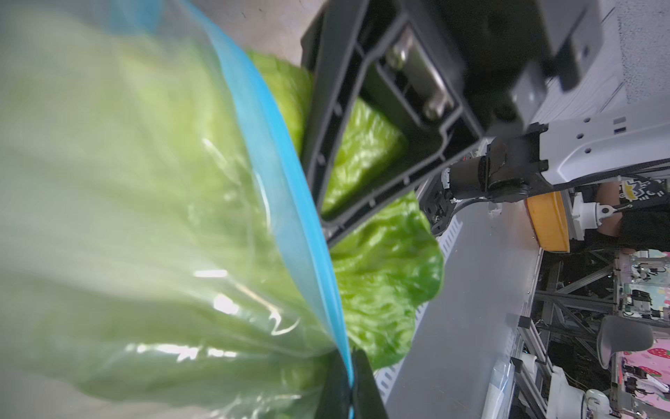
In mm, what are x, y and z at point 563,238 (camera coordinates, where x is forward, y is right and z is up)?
(676, 635, -44)

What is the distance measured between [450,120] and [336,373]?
84 mm

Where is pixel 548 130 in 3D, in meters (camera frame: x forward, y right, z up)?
(0.290, 0.254, 0.106)

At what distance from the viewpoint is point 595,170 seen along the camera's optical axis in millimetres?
275

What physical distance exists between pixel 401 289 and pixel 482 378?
543 millimetres

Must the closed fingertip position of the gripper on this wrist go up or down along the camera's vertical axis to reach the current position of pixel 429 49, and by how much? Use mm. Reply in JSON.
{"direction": "up", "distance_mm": 94}

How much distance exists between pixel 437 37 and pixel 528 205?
77.6 cm

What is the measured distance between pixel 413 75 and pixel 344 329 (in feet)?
0.255

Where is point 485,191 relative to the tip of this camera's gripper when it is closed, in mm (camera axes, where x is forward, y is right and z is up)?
(254, 211, 92)

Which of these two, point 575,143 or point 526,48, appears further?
point 575,143

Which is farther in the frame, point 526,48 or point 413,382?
point 413,382

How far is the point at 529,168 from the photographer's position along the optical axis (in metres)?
0.300

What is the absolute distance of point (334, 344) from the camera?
8.4 centimetres

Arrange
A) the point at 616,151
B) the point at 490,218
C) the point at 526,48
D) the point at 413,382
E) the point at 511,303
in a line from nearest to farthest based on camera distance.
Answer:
the point at 526,48 < the point at 616,151 < the point at 413,382 < the point at 490,218 < the point at 511,303

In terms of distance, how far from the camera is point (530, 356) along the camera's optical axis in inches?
24.31

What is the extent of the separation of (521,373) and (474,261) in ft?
1.055

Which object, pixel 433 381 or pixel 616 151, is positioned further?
pixel 433 381

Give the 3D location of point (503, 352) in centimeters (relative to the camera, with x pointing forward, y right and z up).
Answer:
(54.9, 37.5, -28.5)

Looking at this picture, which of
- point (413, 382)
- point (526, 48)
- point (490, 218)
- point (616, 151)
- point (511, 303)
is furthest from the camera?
point (511, 303)

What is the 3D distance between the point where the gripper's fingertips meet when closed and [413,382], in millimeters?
323

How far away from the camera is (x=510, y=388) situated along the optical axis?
0.545 m

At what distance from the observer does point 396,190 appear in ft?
0.271

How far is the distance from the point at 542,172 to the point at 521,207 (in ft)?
1.428

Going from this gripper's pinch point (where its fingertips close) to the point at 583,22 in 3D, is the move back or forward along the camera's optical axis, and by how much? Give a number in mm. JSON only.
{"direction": "back", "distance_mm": 38}

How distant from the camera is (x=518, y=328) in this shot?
608mm

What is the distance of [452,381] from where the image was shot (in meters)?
0.413

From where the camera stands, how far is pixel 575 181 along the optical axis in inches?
11.48
